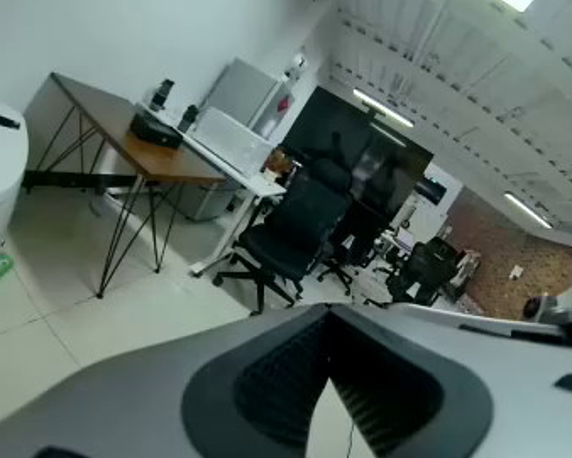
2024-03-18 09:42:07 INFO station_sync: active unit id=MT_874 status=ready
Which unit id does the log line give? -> MT_874
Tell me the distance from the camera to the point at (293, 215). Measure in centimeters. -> About 203cm
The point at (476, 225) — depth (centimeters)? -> About 410cm
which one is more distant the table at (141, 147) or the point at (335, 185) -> The point at (335, 185)
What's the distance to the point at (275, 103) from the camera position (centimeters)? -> About 210cm
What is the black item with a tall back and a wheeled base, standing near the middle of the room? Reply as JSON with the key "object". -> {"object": "office chair"}
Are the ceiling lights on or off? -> The ceiling lights are on.
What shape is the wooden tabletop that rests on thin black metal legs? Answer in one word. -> Rectangular
